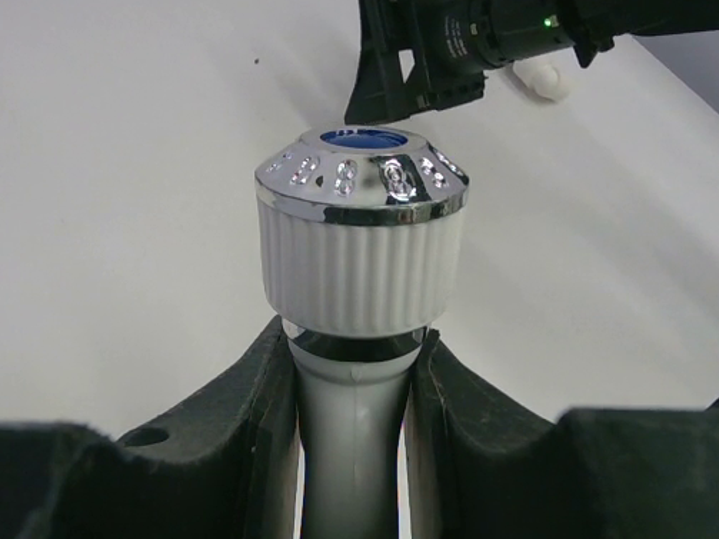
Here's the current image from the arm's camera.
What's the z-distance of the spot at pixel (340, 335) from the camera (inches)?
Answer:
Roughly 3.8 inches from the viewpoint.
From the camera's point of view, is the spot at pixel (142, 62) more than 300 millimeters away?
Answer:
yep
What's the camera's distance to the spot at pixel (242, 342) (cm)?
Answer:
42.3 centimeters.
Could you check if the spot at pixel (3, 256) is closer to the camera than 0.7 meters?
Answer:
yep
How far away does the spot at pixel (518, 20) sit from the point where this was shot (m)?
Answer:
It's roughly 0.355 meters from the lens.
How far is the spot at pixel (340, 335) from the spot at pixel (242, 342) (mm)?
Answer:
approx 341 millimeters
